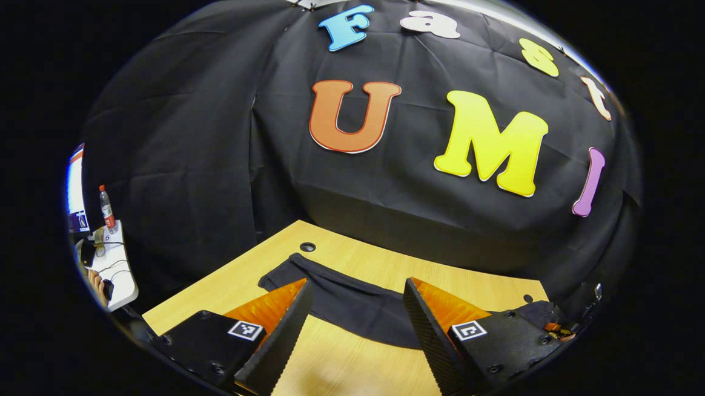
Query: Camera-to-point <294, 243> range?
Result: The distance from the camera to point <294, 243> comes out to 24.3 inches.
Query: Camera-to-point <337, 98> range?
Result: The distance from the camera to point <337, 98> comes out to 23.2 inches.
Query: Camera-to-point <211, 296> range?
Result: The distance from the camera to point <211, 296> comes out to 12.2 inches.
